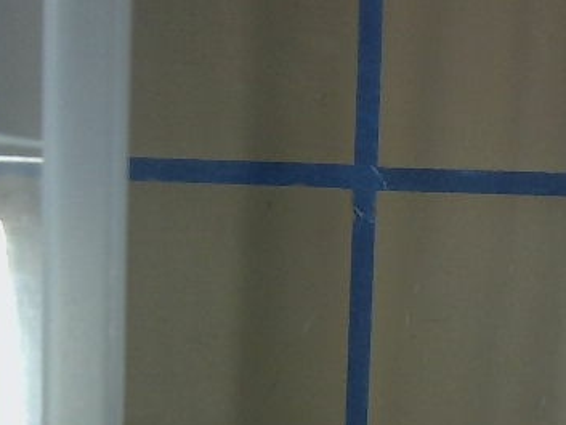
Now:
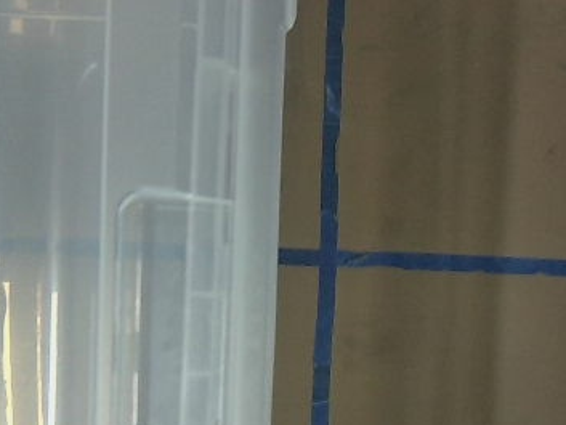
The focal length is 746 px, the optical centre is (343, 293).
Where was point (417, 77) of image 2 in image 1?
out of view
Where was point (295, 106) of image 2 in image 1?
out of view
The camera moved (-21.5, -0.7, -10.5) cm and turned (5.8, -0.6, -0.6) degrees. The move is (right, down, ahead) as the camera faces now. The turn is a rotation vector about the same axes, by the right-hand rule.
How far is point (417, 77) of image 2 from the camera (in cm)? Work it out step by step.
In image 1: out of view, so can't triangulate
Depth by eye ≈ 42.2 cm
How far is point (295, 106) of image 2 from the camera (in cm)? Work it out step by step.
In image 1: out of view, so can't triangulate
Depth by eye ≈ 42.3 cm
